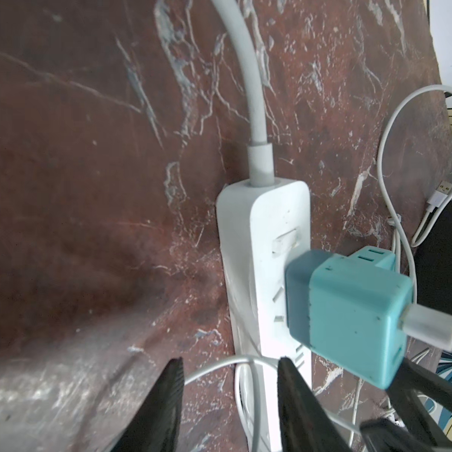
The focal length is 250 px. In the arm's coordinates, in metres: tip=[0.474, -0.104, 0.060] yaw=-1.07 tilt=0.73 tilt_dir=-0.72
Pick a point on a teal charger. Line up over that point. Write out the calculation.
Teal charger: pixel (348, 297)
Going straight down, the gripper lands at: (180, 322)
Gap right in the picture ≈ 0.042 m
Gap up in the picture ≈ 0.023 m
Picture right, in the arm's axes = (cos(yaw), sin(yaw)) = (cos(-1.07), sin(-1.07)) = (0.480, -0.877)
Picture up, in the arm's axes = (-sin(yaw), cos(yaw)) = (0.877, 0.480)
Move = gap right × picture right + gap up × picture up = 0.042 × (0.480, -0.877) + 0.023 × (0.877, 0.480) = (0.040, -0.026) m
New position = tip + move = (0.474, -0.104) + (0.040, -0.026) = (0.514, -0.130) m
Distance to move = √(0.040² + (-0.026)²) = 0.048 m
Lined up before moving (within 0.02 m)? 0.048 ≥ 0.02, so no
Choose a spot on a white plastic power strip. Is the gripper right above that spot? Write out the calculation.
White plastic power strip: pixel (263, 217)
Going straight down, the gripper lands at: (180, 322)
Gap right in the picture ≈ 0.028 m
Gap up in the picture ≈ 0.049 m
Picture right, in the arm's axes = (cos(yaw), sin(yaw)) = (cos(-1.07), sin(-1.07)) = (0.480, -0.877)
Picture up, in the arm's axes = (-sin(yaw), cos(yaw)) = (0.877, 0.480)
Move = gap right × picture right + gap up × picture up = 0.028 × (0.480, -0.877) + 0.049 × (0.877, 0.480) = (0.056, -0.001) m
New position = tip + move = (0.474, -0.104) + (0.056, -0.001) = (0.530, -0.105) m
Distance to move = √(0.056² + (-0.001)²) = 0.056 m
Lined up (within 0.02 m)? 0.056 ≥ 0.02, so no
